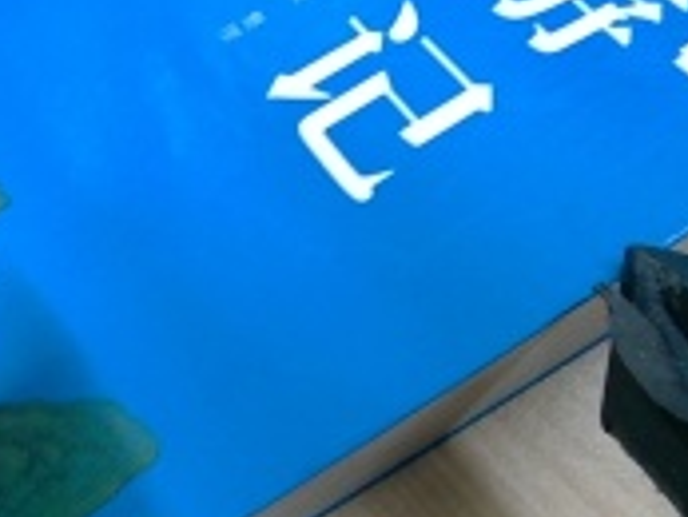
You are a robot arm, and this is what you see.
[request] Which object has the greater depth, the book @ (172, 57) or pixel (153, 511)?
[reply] The book @ (172, 57).
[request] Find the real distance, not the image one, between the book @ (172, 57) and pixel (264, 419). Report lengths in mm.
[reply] ~54 millimeters.
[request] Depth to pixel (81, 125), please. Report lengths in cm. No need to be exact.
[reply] ~11 centimeters.
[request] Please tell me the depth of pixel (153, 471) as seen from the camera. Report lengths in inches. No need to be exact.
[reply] ~4 inches.
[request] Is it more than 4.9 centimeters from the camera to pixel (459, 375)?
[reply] Yes.
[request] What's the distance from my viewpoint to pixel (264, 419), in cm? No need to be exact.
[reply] ~10 centimeters.
